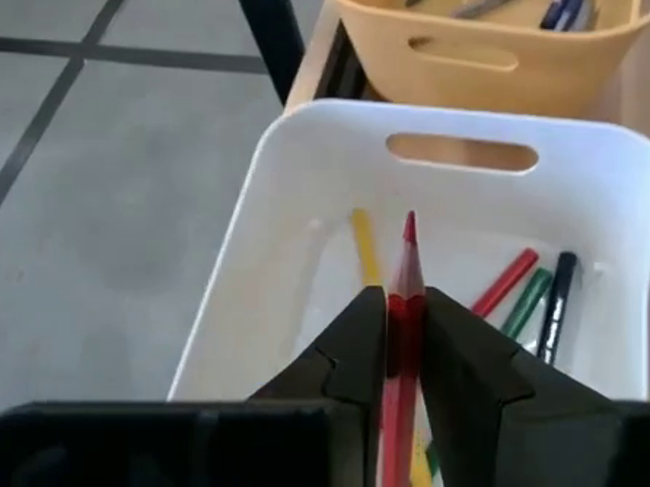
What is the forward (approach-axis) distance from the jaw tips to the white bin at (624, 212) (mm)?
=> 57 millimeters
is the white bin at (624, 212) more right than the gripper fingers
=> yep
